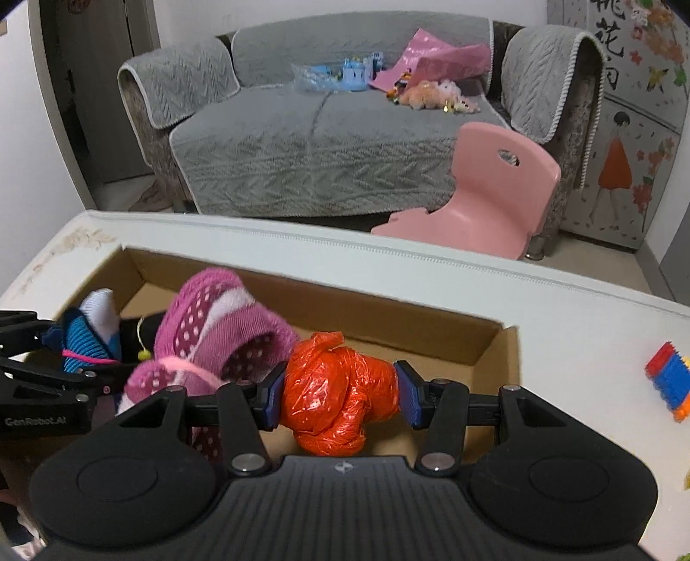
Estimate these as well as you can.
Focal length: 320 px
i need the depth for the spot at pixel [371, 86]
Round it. The depth of the spot at pixel [371, 86] is 101 centimetres.
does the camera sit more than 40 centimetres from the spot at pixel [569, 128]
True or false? True
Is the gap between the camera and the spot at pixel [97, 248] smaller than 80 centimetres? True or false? True
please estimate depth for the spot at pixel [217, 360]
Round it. From the viewpoint of this photo, the spot at pixel [217, 360] is 14 centimetres away.
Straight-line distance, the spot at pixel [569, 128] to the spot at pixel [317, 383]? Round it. The distance separating the spot at pixel [569, 128] and the spot at pixel [317, 383] is roughly 90 centimetres.
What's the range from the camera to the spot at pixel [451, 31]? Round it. From the viewpoint of this photo, the spot at pixel [451, 31] is 88 centimetres away.
